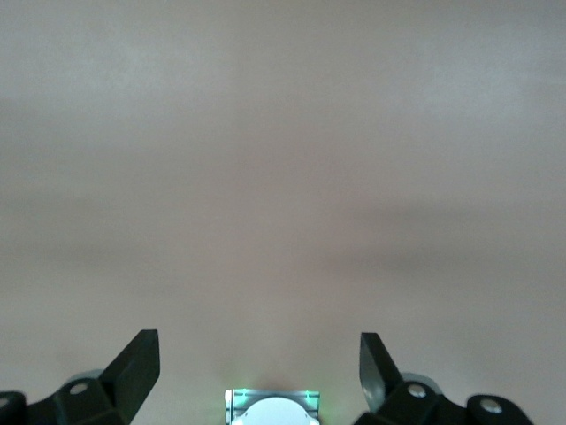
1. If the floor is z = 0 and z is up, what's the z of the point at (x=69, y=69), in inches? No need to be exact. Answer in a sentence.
The point at (x=69, y=69) is 0 inches above the floor.
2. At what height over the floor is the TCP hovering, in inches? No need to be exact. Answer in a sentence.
The fingertips are 18 inches off the floor.
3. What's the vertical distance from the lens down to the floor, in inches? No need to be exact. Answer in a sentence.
The lens's height over the floor is 23 inches.
